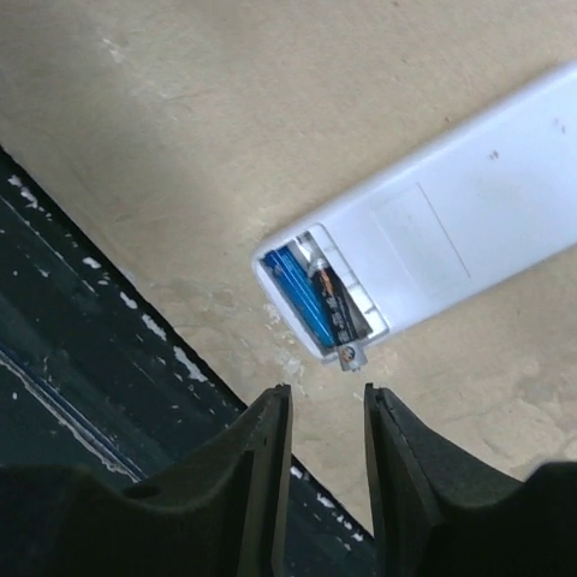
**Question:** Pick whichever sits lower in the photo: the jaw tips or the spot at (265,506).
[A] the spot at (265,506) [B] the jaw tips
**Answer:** A

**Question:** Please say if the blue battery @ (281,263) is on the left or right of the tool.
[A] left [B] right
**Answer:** A

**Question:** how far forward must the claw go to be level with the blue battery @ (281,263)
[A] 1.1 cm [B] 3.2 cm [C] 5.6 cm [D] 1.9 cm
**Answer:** C

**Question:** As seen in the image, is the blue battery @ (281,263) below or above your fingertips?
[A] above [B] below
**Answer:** A

